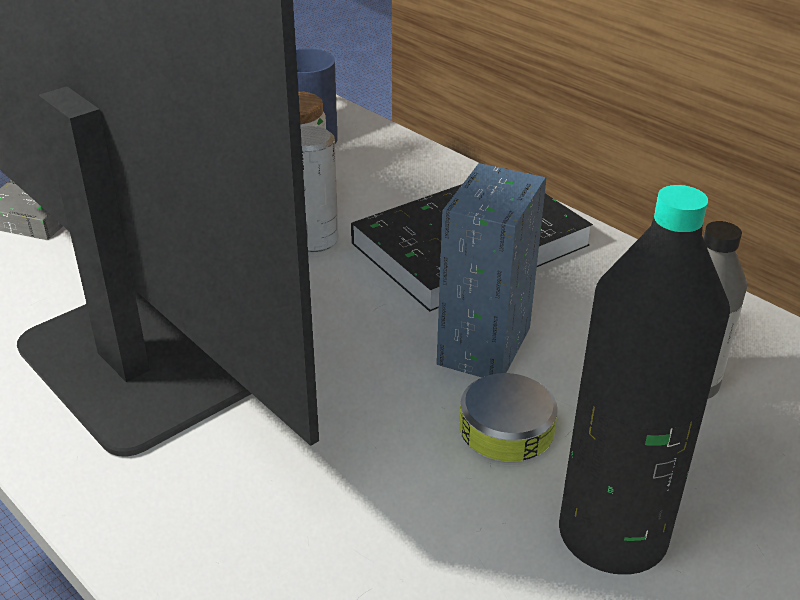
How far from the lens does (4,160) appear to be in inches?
40.20

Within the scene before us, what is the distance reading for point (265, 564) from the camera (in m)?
0.764

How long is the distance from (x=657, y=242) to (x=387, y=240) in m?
0.495

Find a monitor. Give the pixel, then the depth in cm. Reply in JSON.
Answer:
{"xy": [165, 207], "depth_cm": 75.1}

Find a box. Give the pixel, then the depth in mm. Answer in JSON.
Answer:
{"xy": [488, 269], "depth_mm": 865}

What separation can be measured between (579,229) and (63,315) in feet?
1.833

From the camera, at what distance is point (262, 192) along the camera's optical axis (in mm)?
624

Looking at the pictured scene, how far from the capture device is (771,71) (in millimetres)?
1134

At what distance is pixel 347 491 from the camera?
2.705ft

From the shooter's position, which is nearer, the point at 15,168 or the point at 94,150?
the point at 94,150

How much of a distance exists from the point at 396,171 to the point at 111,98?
555mm

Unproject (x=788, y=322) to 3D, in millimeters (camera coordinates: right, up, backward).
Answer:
(400, -23, -1013)

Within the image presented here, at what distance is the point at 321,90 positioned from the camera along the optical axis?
49.20 inches

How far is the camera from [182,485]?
0.829 m

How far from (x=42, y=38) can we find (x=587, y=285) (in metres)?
0.592

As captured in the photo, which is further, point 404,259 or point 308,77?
point 308,77

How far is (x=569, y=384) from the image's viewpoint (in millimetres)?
934

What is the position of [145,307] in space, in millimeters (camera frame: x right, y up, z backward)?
(-261, -8, -1009)

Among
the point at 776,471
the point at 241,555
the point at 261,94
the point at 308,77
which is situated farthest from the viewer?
the point at 308,77
